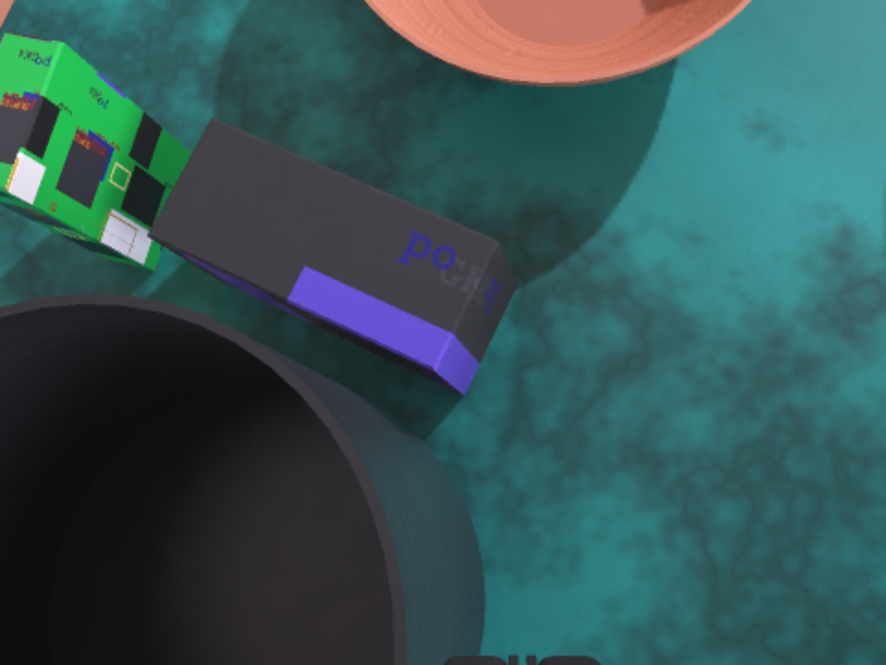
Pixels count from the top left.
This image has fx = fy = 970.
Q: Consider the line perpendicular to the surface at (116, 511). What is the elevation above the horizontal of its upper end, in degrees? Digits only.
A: 90
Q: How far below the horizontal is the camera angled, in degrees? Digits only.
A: 75
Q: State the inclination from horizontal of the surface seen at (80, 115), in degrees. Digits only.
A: 90
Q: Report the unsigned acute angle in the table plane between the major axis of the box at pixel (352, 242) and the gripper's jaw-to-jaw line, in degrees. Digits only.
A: 26
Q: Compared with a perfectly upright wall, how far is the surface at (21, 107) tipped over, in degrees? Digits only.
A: 90
